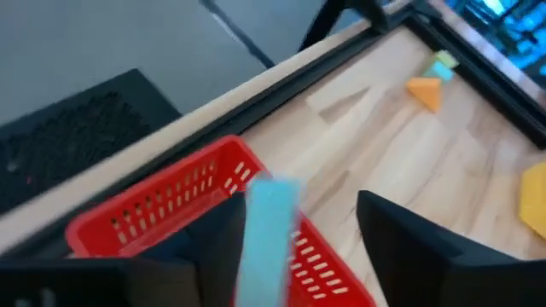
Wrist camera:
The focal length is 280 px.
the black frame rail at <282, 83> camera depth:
28.3 cm
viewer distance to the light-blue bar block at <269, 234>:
16.2 cm
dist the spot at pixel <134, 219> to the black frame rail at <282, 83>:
18.5 cm
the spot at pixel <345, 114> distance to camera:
31.7 cm
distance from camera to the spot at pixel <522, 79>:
47.9 cm
